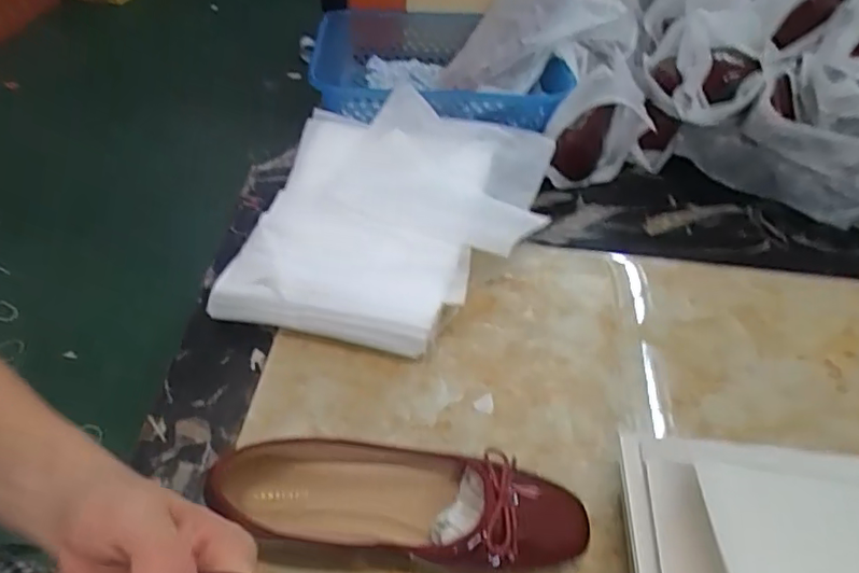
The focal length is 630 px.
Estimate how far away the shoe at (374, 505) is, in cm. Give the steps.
Edge pixels: (204, 492), (589, 516)
True span parallel to the image plane ≈ 26.2 cm
Span in pixels = √((589 − 204)² + (516 − 492)²) = 386 px
Distance from the camera = focal length × true span ÷ span in pixels = 630 × 26.2 ÷ 386 = 42.8 cm
